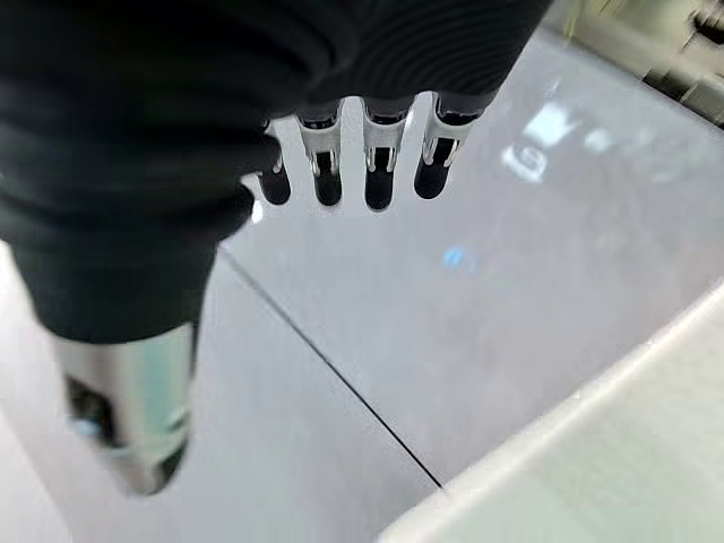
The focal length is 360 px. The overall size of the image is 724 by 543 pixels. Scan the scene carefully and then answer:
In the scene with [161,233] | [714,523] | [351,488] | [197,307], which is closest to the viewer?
[161,233]

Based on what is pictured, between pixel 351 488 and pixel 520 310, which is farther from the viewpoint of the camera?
pixel 351 488

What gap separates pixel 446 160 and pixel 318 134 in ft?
0.190

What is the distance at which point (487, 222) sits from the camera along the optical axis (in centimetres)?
59.8

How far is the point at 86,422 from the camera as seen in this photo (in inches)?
3.99

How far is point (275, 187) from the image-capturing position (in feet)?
0.549

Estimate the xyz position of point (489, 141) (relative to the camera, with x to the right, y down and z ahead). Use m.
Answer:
(0.238, -0.242, 0.594)

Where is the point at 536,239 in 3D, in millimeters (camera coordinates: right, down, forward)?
(302, -78, 568)

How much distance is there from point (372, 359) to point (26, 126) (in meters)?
0.660

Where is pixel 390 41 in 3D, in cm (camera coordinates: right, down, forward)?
(1.0, -5.3, 7.7)

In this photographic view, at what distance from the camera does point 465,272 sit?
61.2 cm

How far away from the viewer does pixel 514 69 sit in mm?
575

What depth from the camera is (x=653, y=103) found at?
1.671 ft

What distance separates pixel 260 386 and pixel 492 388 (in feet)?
1.555

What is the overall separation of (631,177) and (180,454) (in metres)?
0.651

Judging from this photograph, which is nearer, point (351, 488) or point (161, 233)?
point (161, 233)

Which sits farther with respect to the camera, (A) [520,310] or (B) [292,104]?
(A) [520,310]

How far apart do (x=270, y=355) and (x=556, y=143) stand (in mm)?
652

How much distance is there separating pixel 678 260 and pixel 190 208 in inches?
25.59

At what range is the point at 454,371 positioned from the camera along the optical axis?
62.0cm

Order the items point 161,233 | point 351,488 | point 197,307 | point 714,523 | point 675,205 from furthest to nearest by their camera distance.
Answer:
point 351,488 > point 675,205 > point 714,523 > point 197,307 > point 161,233

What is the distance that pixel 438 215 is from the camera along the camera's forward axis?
0.630m

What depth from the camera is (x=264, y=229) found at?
31.18 inches
